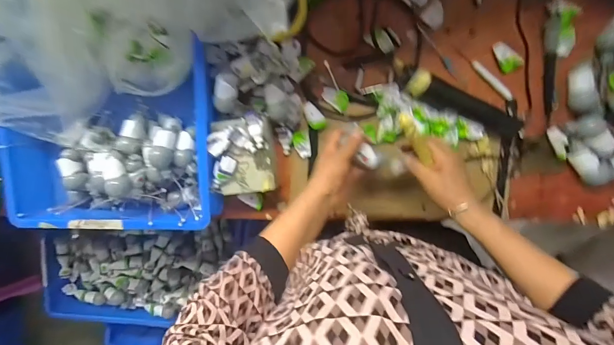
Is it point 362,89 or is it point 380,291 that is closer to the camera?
point 380,291

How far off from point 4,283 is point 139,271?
0.72 meters

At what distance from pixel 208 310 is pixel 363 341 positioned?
0.20 m

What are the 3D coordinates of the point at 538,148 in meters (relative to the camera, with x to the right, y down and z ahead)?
(0.378, -0.040, 0.503)

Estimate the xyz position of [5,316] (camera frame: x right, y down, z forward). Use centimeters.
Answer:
(-137.1, 65.6, 139.6)

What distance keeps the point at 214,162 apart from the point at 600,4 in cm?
66.4

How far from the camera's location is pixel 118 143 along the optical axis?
50.5cm

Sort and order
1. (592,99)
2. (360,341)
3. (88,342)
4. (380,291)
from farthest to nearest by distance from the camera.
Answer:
(88,342) > (592,99) > (380,291) > (360,341)

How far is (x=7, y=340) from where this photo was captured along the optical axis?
4.693 feet

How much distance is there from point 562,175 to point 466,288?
0.45 metres

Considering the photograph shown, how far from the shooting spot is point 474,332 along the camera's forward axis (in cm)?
15.8

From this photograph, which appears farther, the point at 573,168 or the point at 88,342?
the point at 88,342

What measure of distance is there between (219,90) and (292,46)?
0.14 metres

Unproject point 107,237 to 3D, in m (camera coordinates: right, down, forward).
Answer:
(-0.567, 0.185, 0.874)

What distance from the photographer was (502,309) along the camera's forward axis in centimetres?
17.4

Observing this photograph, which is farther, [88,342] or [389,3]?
[88,342]

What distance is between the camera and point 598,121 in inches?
18.11

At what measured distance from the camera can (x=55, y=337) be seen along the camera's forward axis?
1.56 metres

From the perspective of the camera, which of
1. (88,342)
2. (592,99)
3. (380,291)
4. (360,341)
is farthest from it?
(88,342)

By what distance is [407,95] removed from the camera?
19.70 inches

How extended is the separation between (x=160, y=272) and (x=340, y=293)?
0.86 metres

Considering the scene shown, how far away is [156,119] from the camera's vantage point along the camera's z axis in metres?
0.55

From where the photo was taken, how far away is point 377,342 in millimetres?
151
